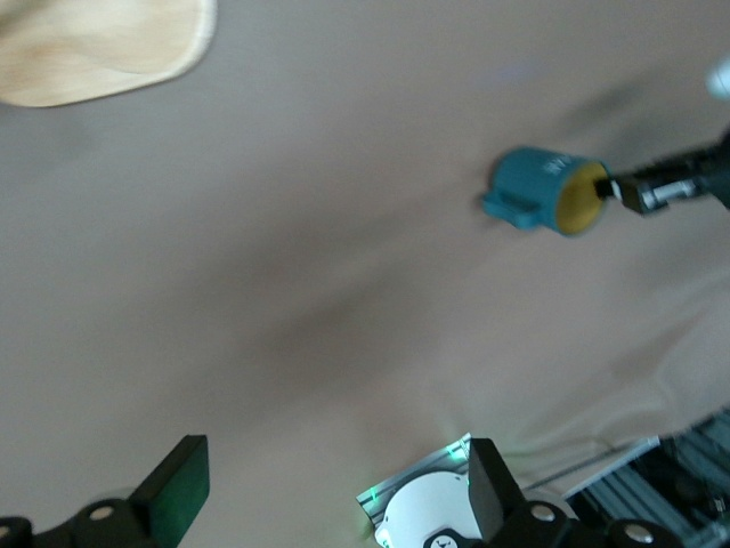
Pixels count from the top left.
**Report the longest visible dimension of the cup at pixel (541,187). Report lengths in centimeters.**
about 11.8 centimeters

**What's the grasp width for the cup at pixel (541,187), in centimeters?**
about 7.7 centimeters

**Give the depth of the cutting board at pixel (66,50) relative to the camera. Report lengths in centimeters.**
about 36.1 centimeters

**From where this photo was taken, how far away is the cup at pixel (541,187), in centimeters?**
about 43.9 centimeters

